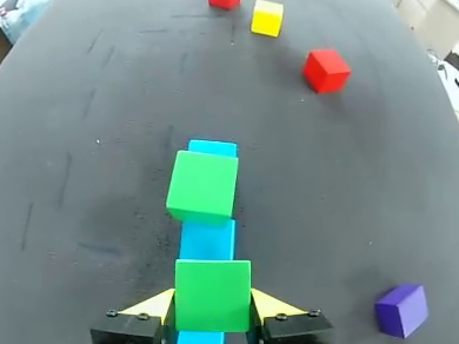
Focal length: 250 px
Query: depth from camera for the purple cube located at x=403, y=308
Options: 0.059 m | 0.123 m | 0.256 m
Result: 0.123 m
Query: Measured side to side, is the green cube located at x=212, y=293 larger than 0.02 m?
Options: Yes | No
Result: Yes
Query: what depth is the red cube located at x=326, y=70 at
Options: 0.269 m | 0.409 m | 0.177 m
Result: 0.177 m
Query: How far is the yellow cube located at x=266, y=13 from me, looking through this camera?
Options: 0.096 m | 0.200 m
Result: 0.200 m
